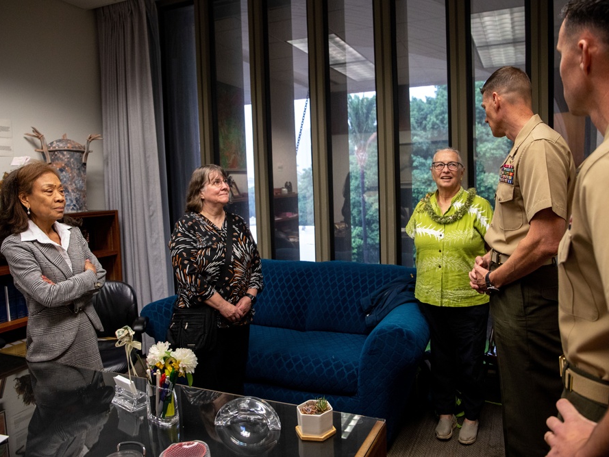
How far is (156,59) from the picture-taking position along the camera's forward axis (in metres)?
4.38

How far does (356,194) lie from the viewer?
151 inches

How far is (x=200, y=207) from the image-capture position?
252 cm

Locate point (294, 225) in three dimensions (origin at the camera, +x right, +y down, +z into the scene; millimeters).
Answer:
(-87, -23, 4114)

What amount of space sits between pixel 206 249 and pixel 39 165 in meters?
0.91

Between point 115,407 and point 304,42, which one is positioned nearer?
point 115,407

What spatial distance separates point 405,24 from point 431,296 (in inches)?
81.7

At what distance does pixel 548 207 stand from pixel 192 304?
1622 mm

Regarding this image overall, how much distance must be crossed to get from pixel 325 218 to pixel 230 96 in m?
1.41

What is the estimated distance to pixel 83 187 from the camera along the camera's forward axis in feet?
13.2

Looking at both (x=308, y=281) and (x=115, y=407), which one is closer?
(x=115, y=407)

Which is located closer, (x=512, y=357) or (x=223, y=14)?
(x=512, y=357)

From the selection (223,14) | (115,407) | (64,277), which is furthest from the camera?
(223,14)

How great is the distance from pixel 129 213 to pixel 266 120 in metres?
1.50

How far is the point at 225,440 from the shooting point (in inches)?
60.5

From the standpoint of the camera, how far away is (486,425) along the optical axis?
2800mm

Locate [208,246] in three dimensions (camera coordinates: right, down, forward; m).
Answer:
(-0.47, 0.09, 2.37)

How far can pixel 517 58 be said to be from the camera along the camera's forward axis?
3.25m

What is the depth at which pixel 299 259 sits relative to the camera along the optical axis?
4128 millimetres

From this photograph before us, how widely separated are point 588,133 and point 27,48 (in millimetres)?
4228

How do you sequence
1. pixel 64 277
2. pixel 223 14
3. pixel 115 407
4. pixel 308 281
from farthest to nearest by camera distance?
pixel 223 14 → pixel 308 281 → pixel 64 277 → pixel 115 407

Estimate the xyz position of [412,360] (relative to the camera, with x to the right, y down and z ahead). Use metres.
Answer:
(0.56, 0.68, 2.47)

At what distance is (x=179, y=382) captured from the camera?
2.44 meters
